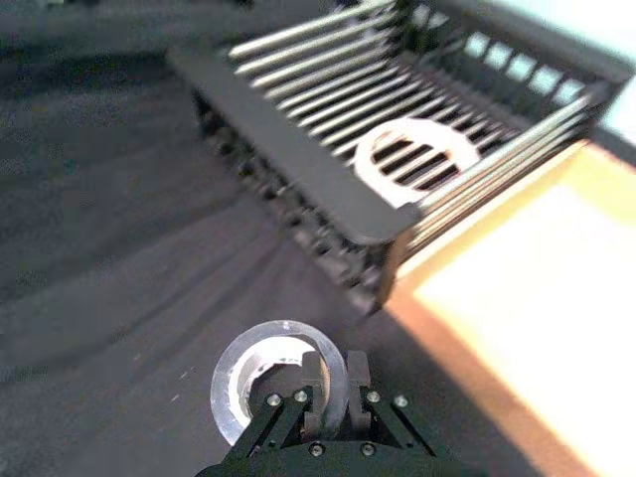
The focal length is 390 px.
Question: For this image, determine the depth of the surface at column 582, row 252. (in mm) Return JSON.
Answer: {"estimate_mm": 278}

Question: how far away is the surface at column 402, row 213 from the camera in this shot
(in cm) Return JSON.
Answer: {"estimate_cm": 18.4}

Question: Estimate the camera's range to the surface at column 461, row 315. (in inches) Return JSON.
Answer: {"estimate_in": 9.7}

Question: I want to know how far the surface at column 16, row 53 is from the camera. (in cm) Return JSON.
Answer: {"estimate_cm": 43.0}

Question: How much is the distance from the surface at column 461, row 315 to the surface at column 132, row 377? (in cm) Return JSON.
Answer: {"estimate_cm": 20.0}

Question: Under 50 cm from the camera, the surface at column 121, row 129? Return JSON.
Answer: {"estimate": true}

